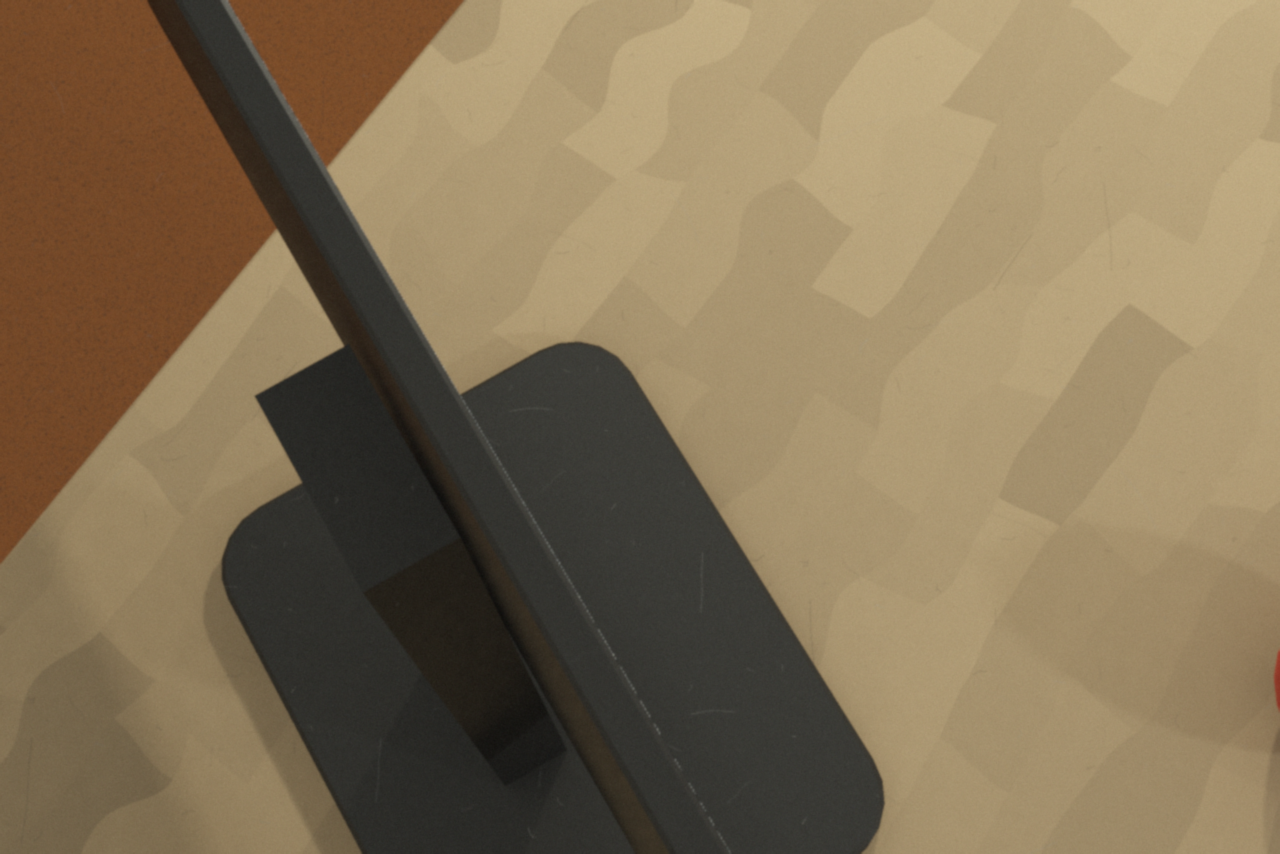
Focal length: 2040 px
Estimate depth: the point at <657, 604>. Answer in a sentence.
It's 730 mm away.

Estimate depth: the point at <994, 458>. Tell me briefly.
Depth: 751 mm.

Compared with the point at <460, 617>, is the point at <532, 318> farther from the camera? Yes or no?
Yes.

How far is the point at <352, 673> from where the picture was taken? Tell me briefly.
Depth: 728 mm.

